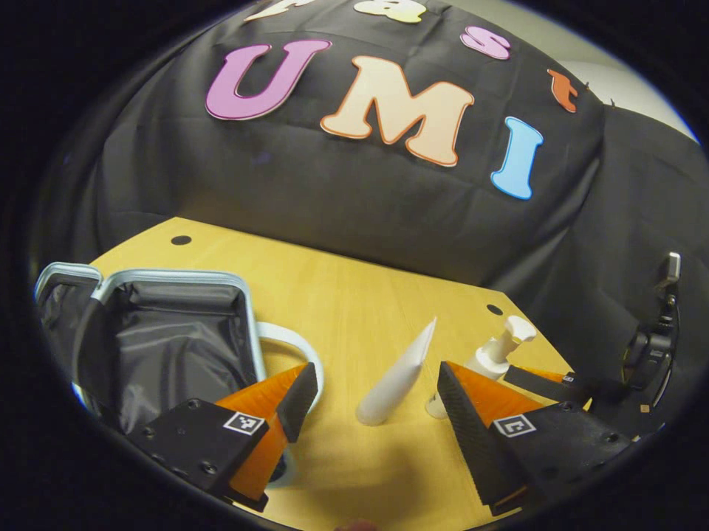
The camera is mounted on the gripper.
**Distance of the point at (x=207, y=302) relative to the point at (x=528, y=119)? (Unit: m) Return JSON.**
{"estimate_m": 0.924}

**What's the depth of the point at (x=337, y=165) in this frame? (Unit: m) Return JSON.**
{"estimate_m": 0.485}

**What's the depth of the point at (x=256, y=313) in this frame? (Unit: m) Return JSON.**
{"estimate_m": 0.342}

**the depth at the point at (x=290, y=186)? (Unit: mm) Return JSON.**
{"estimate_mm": 509}

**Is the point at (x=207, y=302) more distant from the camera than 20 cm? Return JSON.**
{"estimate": true}

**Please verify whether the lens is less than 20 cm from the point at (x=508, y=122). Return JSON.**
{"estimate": false}

